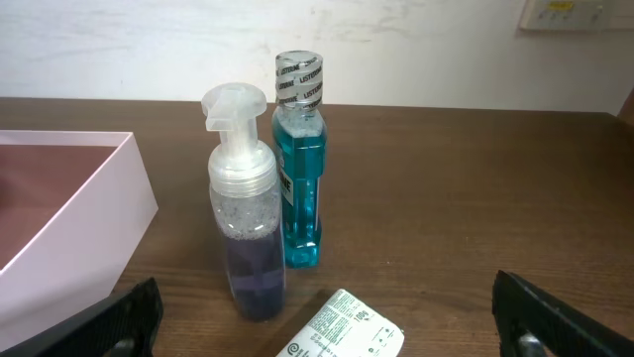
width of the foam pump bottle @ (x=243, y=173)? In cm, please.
roughly 4.1 centimetres
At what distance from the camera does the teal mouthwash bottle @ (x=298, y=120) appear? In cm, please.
roughly 21.5 centimetres
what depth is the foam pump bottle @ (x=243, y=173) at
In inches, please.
roughly 7.1 inches
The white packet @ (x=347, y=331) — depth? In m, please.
roughly 0.207 metres
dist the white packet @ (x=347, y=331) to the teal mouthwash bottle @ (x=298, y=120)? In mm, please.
roughly 141 millimetres
